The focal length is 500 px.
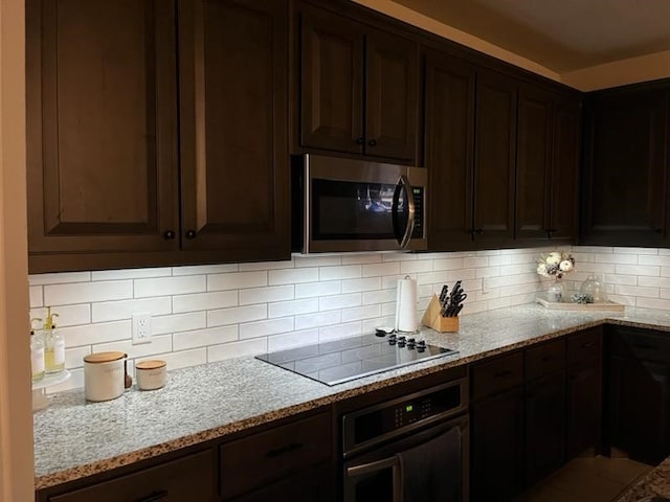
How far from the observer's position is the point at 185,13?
1619 mm

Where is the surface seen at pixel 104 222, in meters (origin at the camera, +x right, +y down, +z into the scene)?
(-0.68, -0.08, 1.47)

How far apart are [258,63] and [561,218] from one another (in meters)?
2.43

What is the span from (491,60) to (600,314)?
5.87ft

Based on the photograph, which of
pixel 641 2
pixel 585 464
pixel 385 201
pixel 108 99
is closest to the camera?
pixel 108 99

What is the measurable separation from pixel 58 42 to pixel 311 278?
4.61 feet

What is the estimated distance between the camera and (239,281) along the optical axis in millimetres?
2150

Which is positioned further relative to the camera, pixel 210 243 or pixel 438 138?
pixel 438 138

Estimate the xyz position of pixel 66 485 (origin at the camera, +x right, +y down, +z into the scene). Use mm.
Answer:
(-630, 551, 1179)

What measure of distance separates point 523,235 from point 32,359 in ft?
8.53

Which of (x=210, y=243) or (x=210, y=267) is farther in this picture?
(x=210, y=267)

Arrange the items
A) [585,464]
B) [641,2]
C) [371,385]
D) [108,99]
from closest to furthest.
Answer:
[108,99], [371,385], [641,2], [585,464]

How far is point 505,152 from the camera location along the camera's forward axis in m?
2.89

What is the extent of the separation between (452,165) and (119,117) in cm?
166

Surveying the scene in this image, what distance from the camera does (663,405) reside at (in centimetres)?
294

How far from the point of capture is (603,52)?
3.44 meters

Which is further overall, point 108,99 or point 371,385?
point 371,385

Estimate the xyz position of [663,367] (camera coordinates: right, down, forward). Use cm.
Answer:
(190, 68, 291)

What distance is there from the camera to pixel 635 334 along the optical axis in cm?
302

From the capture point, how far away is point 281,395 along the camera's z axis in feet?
5.55

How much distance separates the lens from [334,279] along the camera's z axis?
2.51 metres

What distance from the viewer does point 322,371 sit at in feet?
6.44

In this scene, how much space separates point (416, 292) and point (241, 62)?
1.45m
